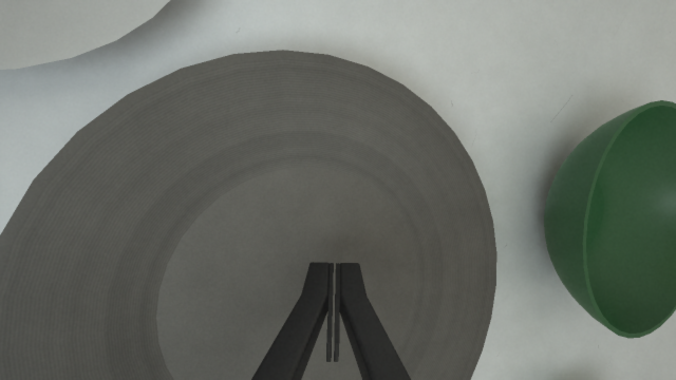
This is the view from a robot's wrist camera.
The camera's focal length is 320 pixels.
Prompt: Of the two, the spot at pixel 579,18 and the plate seen at 239,224, which one is farther back?
A. the spot at pixel 579,18
B. the plate seen at 239,224
Response: A

Prompt: Which is further into the scene, the bowl seen at 619,221 or the spot at pixel 626,113?
A. the spot at pixel 626,113
B. the bowl seen at 619,221
Response: B

Prompt: From the camera, how far is the spot at pixel 509,150?
A. 0.213 m
B. 0.098 m
Response: A

Prompt: depth from camera for the spot at pixel 466,18
A. 0.378 m
B. 0.189 m
Response: B

Prompt: Estimate the true distance between the spot at pixel 320,169 and the bowl seen at 619,221.
A. 0.133 m
B. 0.256 m
Response: B

